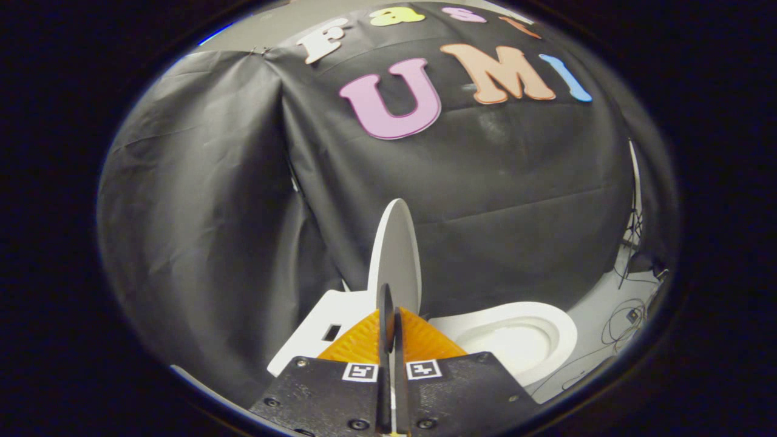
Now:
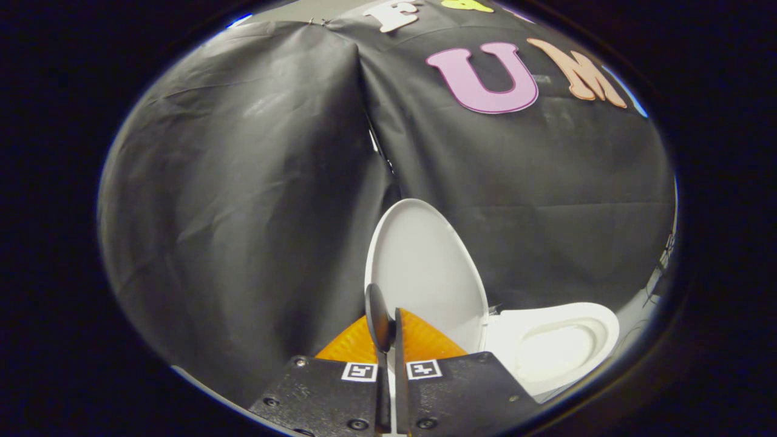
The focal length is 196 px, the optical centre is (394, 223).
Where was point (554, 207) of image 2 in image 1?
[464, 219]
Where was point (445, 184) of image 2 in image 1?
[354, 213]
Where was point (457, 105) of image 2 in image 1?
[365, 134]
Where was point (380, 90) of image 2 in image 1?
[296, 129]
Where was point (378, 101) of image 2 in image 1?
[293, 141]
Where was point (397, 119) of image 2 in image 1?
[308, 158]
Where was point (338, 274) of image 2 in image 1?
[269, 298]
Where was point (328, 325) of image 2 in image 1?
[269, 339]
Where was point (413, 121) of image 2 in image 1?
[323, 158]
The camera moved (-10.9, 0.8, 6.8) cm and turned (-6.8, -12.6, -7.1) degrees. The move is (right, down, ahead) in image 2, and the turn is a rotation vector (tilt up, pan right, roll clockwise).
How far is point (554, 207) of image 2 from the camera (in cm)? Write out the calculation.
In image 1: (464, 219)
Lens distortion: too large to triangulate
Depth by eye ≈ 35.5 cm
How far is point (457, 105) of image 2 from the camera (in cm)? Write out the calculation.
In image 1: (365, 134)
Lens distortion: too large to triangulate
Depth by eye ≈ 37.9 cm
